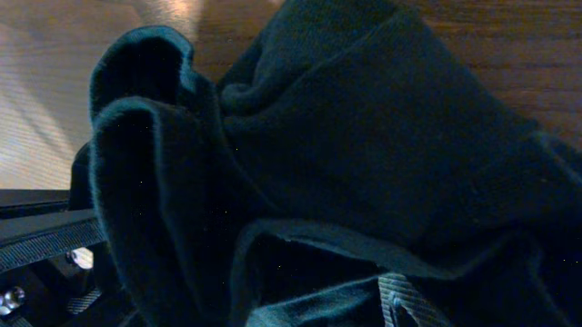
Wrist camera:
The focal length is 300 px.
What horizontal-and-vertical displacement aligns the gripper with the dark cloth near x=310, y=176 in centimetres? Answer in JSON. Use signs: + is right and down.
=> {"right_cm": 0.6, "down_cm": -3.3}
